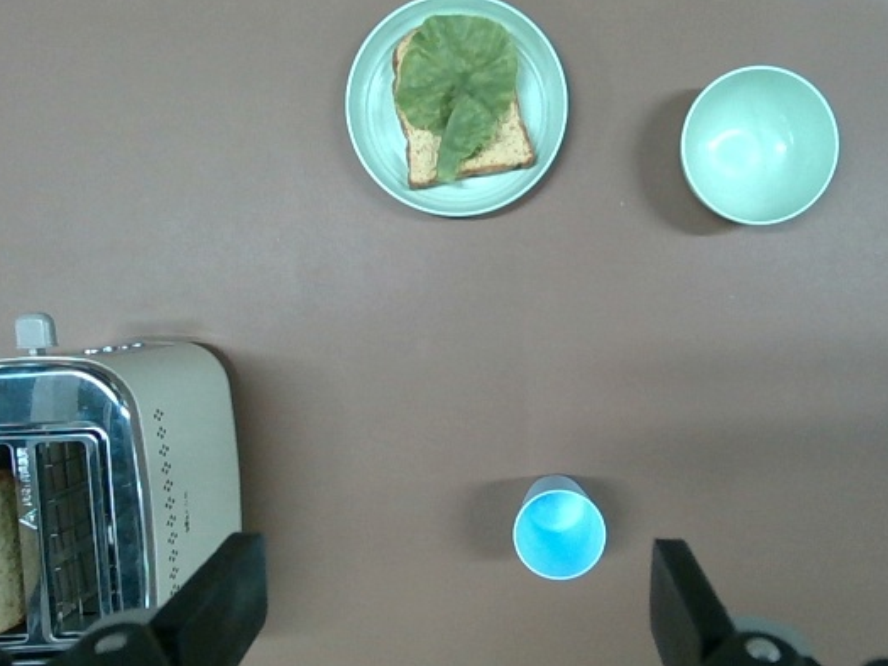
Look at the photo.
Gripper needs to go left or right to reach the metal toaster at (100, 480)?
left
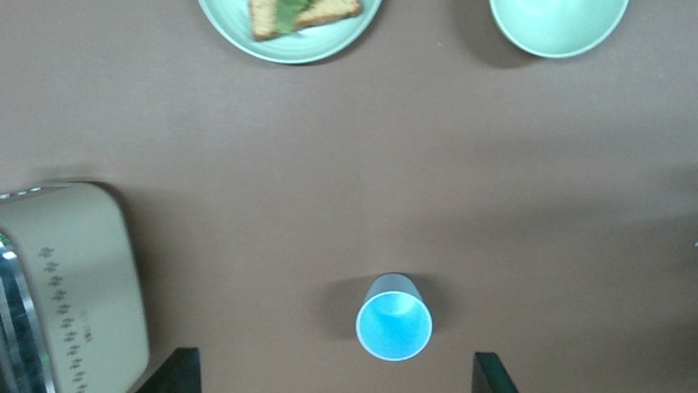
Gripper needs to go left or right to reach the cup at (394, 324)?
right
